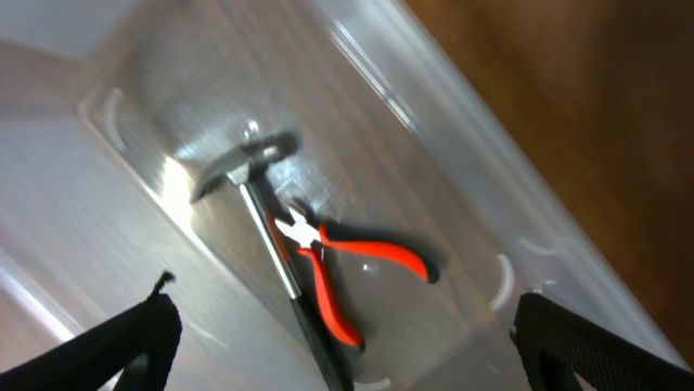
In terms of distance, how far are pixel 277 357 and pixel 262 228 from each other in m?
0.10

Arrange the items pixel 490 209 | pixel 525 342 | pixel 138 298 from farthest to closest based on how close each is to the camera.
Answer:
1. pixel 138 298
2. pixel 490 209
3. pixel 525 342

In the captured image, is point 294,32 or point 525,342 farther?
point 294,32

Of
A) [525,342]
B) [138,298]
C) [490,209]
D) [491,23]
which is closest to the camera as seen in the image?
[525,342]

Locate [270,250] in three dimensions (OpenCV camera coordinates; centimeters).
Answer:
(-4.9, 3.7, 23.4)

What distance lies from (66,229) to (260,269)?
14.1cm

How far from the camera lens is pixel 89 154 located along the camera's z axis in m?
0.23

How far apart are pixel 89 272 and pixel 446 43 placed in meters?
0.29

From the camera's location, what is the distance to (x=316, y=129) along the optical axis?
0.732ft

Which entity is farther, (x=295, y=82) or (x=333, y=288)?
(x=333, y=288)

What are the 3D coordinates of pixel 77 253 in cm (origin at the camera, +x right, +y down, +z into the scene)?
(-19.0, 4.3, 24.9)

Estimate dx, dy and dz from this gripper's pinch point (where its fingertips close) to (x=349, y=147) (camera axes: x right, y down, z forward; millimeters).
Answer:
(4, -64, 129)

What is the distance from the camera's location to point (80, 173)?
0.778ft

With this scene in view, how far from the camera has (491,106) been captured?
21.5 cm

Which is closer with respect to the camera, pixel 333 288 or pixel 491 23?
pixel 491 23

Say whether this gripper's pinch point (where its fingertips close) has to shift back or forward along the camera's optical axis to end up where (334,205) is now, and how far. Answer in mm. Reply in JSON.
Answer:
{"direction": "forward", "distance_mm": 137}

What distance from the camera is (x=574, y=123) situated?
21.4 cm

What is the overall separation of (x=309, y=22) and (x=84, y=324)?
269 millimetres

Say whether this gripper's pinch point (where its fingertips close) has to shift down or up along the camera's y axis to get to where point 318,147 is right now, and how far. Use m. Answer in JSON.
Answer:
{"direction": "up", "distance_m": 0.065}

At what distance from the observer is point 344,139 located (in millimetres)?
223

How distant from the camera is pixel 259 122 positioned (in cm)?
22.4

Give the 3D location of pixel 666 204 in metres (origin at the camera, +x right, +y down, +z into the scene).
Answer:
(0.204, 0.007, 0.221)

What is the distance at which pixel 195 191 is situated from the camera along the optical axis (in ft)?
0.77

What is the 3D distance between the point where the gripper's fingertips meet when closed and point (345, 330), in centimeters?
15.1

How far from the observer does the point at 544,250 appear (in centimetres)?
23.0

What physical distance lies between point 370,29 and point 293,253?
0.492ft

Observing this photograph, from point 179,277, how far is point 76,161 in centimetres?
10.4
